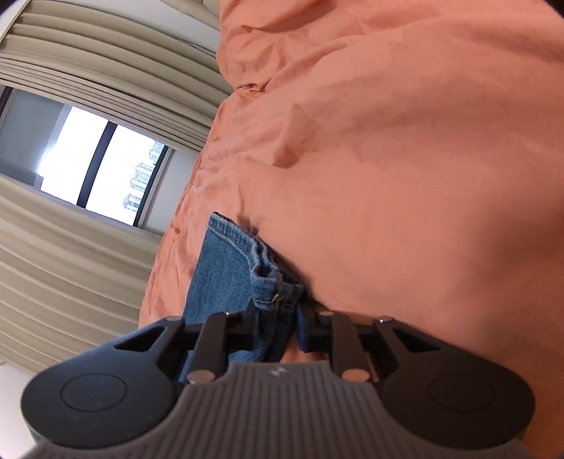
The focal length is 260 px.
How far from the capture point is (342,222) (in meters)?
0.131

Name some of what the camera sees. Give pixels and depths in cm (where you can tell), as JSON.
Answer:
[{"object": "jeans", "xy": [271, 286], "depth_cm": 11.4}, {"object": "window", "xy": [98, 166]}]

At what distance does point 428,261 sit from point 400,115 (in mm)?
65

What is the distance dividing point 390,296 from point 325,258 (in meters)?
0.046

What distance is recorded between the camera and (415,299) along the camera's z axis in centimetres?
8.4

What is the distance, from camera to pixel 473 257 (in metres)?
0.069

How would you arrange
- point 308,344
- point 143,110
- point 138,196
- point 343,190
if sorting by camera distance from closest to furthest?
point 308,344
point 343,190
point 143,110
point 138,196

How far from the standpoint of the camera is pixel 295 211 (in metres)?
0.173

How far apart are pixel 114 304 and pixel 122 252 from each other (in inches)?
11.33

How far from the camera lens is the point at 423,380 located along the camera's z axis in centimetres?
5.1

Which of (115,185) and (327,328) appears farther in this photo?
(115,185)

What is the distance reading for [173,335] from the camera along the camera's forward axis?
7.4 cm

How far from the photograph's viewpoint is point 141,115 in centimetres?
110.4

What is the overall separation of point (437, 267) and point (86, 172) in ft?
5.524

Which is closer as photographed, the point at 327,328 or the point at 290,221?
the point at 327,328

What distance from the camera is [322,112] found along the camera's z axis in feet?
0.510

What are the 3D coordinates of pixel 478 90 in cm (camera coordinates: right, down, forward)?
(6.8, -5.2, 6.3)

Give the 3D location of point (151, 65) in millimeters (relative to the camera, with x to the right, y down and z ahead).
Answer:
(-759, -976, 1109)
